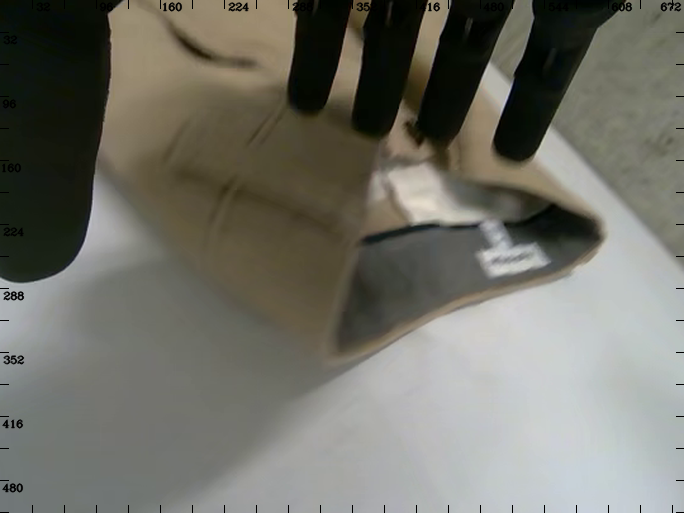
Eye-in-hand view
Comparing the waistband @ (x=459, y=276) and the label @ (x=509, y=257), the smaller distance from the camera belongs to the waistband.
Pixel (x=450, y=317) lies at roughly 0.243 m from the camera.
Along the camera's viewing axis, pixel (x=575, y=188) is 0.541 m out.
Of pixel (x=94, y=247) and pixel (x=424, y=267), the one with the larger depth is pixel (x=424, y=267).
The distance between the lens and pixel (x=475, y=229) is 0.300 m.
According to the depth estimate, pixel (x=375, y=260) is 0.230 m from the camera.
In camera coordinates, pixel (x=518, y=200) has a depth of 0.333 m.
